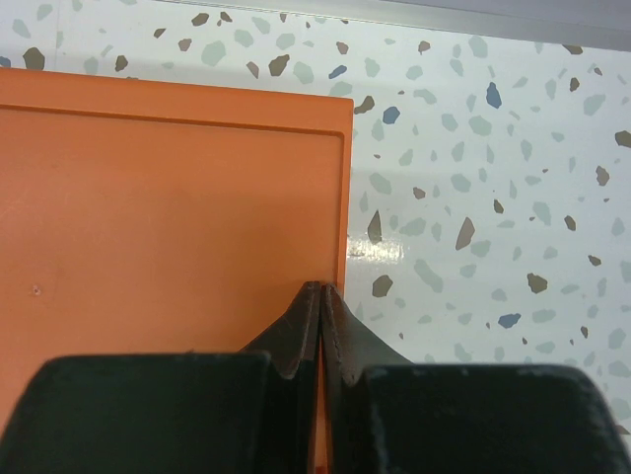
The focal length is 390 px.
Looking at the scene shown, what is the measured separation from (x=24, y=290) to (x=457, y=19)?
349 mm

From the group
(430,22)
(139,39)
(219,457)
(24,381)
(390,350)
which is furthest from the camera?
(430,22)

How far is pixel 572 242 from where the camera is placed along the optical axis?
322 millimetres

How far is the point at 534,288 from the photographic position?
0.318 meters

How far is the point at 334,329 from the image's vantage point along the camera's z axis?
95 mm

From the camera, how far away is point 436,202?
1.018 feet

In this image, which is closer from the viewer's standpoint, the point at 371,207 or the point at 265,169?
the point at 265,169

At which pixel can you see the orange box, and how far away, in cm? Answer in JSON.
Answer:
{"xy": [168, 217], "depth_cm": 14.6}

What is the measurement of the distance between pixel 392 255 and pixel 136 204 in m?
0.205

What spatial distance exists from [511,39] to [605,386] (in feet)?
0.989

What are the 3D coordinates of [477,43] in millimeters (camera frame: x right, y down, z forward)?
(128, -164, 317)

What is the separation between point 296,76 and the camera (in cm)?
30.0

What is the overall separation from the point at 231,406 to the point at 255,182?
12.6 cm

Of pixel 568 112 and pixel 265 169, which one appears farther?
pixel 568 112

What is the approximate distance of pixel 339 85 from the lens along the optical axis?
0.304 metres

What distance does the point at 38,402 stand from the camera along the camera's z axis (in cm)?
3.1

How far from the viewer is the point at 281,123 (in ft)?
0.490

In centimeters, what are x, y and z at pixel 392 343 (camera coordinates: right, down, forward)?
(5.5, 7.8, 30.4)
